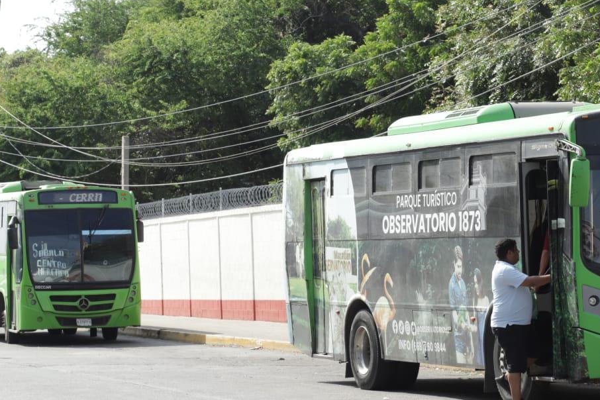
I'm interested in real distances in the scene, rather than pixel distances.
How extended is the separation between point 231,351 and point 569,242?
1339cm

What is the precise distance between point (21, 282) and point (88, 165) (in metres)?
27.8

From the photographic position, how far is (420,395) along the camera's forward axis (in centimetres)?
1718

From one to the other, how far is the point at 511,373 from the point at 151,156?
4237 centimetres

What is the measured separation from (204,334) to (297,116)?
18.1 m

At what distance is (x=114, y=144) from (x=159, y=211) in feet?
50.0

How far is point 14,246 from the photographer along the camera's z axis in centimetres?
2881

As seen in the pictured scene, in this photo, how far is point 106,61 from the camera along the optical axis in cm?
6881

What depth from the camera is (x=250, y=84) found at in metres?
55.4

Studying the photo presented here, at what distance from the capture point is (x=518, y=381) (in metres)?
14.4

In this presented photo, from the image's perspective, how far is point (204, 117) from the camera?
56.0 meters

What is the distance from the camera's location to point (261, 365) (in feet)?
74.3

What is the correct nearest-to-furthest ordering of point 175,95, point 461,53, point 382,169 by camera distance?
point 382,169 < point 461,53 < point 175,95

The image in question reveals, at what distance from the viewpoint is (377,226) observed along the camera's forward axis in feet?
57.6

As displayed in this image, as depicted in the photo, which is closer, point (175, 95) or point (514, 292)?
point (514, 292)

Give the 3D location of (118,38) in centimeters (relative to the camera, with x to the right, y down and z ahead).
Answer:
(-974, -868, 7457)

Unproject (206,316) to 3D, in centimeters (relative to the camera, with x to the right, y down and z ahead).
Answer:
(-257, 318, 3783)

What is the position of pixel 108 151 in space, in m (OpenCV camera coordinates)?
(-7.77, -1.98, 56.22)

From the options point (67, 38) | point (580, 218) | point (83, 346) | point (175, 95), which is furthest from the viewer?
point (67, 38)

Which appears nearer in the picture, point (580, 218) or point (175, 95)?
point (580, 218)

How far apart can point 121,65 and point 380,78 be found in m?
17.0

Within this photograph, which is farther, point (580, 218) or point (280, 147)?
point (280, 147)

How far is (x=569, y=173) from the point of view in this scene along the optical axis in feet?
45.7
